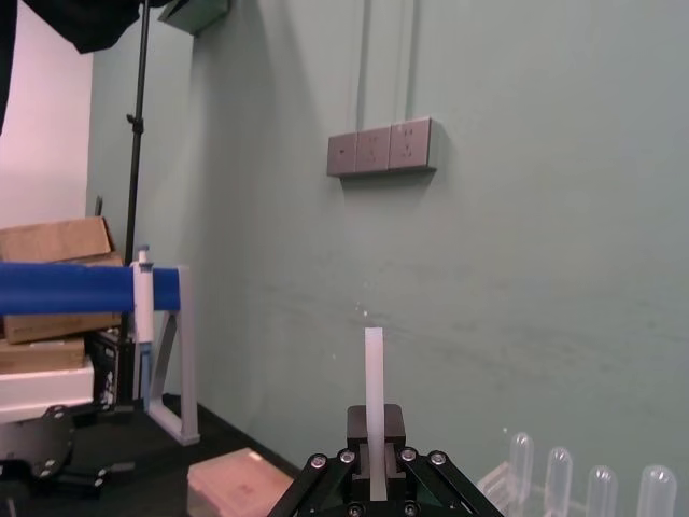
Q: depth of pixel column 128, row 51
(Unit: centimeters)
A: about 200.4 centimeters
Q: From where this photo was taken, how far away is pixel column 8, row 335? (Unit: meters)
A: about 1.563 meters
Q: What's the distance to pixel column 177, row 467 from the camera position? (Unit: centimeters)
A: about 59.7 centimeters
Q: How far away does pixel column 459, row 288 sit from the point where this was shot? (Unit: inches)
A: about 29.7 inches
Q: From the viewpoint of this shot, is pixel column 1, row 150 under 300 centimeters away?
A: yes
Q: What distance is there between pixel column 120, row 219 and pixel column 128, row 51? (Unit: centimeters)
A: about 80.2 centimeters
